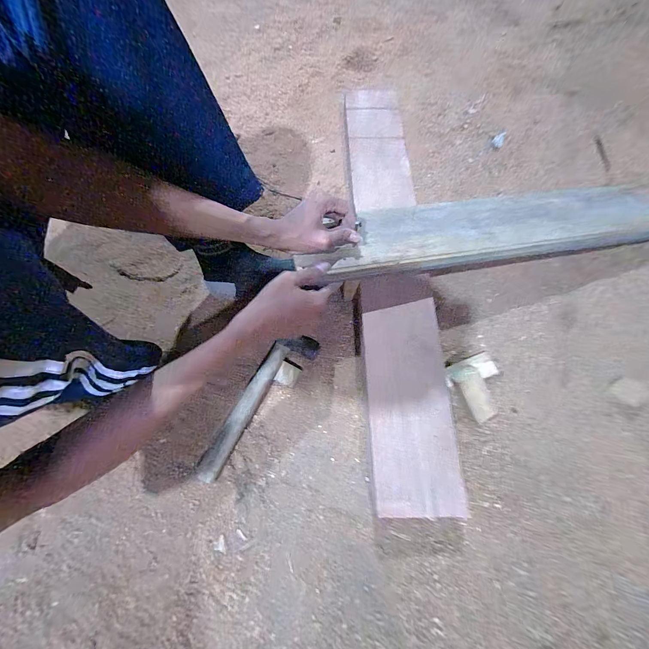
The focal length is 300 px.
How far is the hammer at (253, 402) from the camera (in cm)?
47.3
